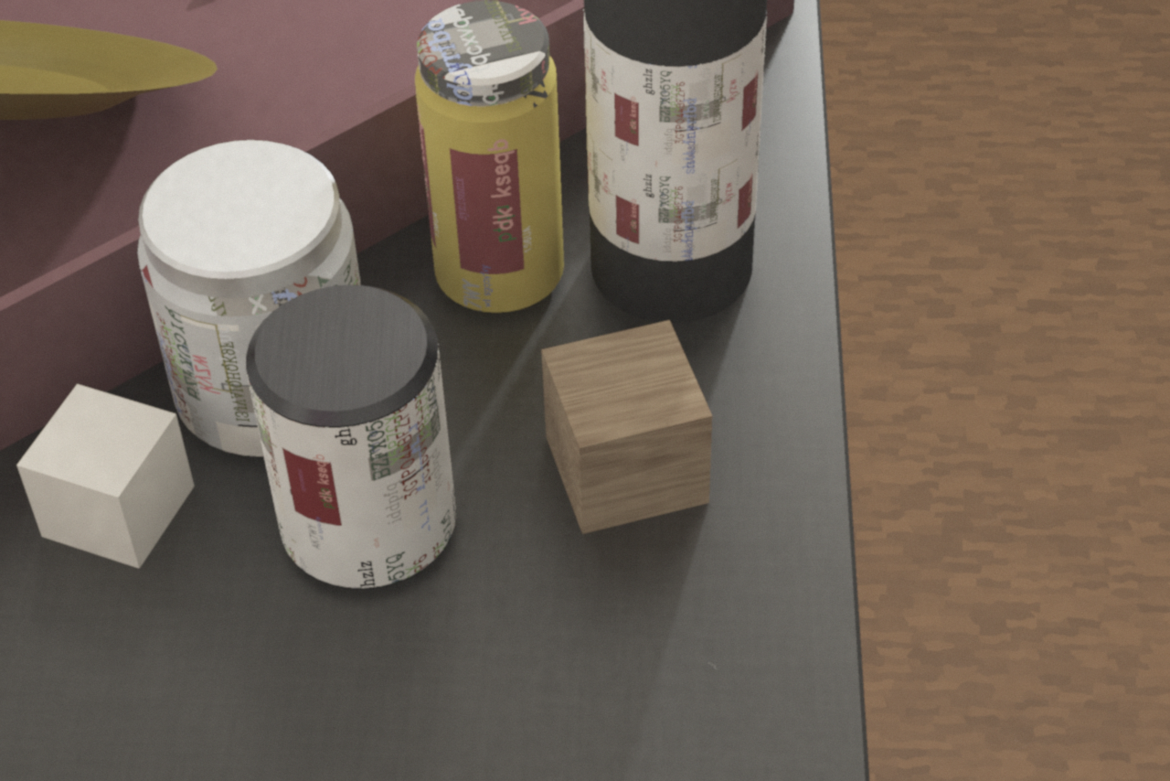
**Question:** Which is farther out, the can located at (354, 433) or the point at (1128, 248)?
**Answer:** The point at (1128, 248)

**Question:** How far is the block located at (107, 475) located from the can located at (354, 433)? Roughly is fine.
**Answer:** Around 123 mm

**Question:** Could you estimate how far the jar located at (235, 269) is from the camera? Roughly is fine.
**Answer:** Around 827 mm

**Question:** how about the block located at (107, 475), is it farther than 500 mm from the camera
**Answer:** Yes

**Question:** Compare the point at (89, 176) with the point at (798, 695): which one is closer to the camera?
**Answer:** The point at (798, 695)

